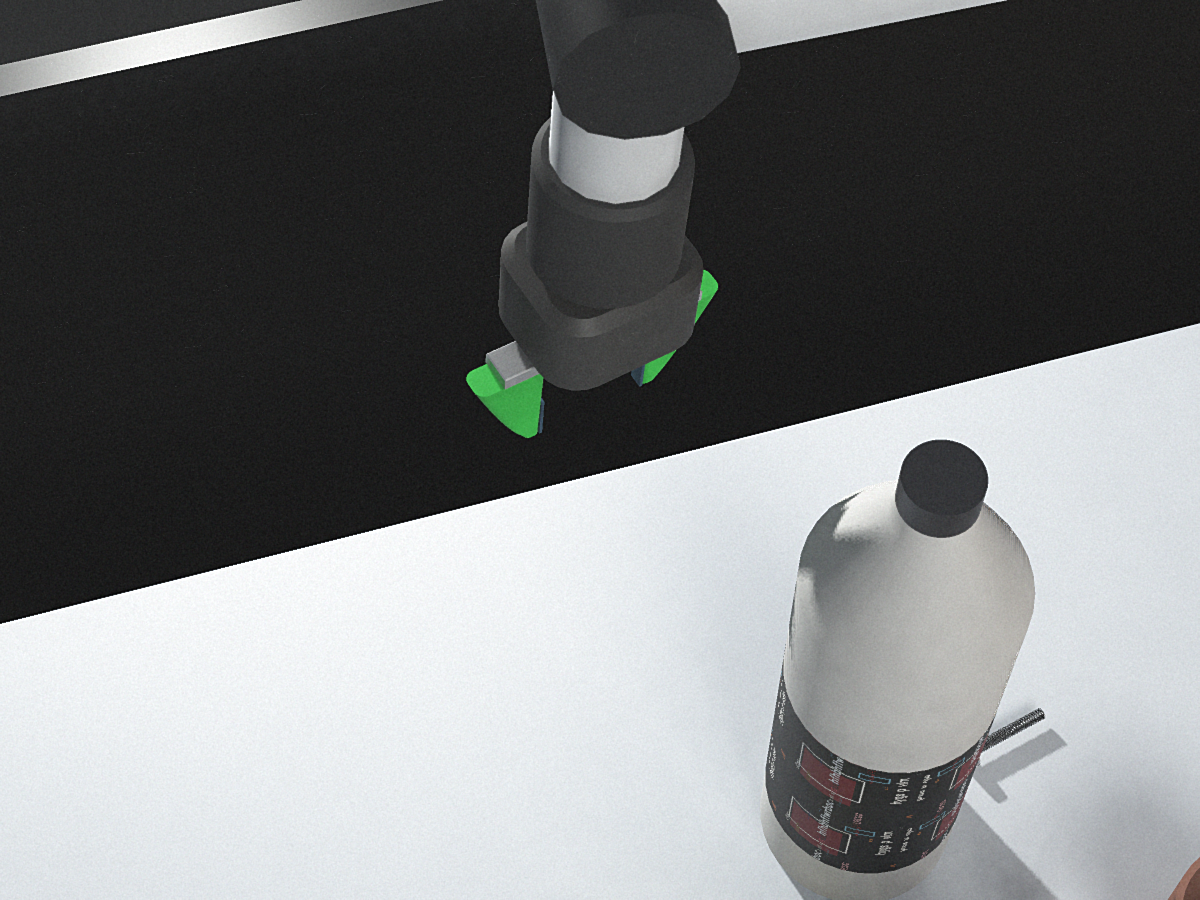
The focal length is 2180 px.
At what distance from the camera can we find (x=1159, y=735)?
3.381ft

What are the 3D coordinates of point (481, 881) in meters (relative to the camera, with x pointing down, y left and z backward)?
(0.196, 0.054, -0.995)

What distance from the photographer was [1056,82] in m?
1.322

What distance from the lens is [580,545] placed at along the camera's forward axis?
1083 millimetres

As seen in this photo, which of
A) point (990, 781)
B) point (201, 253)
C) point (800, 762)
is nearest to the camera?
point (800, 762)

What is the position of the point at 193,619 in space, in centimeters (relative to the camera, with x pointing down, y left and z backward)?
(8.2, 19.8, -106.3)

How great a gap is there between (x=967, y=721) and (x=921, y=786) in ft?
0.181

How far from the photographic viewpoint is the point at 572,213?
72.1 centimetres

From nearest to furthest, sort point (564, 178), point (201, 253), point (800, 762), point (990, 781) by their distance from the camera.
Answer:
point (564, 178) < point (800, 762) < point (990, 781) < point (201, 253)

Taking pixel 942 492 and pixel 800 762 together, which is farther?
pixel 800 762

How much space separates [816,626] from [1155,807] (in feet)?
0.968

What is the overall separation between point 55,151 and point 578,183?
1.620 ft

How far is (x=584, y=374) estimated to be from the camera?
2.556 feet

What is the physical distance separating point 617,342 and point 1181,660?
16.31 inches

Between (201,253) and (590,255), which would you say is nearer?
(590,255)

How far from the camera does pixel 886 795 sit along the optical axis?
0.876 metres

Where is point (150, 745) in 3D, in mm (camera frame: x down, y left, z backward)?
(139, 212, -1029)

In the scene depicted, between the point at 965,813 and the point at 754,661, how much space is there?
0.402 ft

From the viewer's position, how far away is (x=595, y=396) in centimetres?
147.9

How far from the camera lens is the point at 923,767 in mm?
853

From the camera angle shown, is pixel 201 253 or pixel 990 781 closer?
pixel 990 781

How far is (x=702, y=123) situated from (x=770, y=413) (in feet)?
1.163

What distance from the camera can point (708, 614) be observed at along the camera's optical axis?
106.3 centimetres
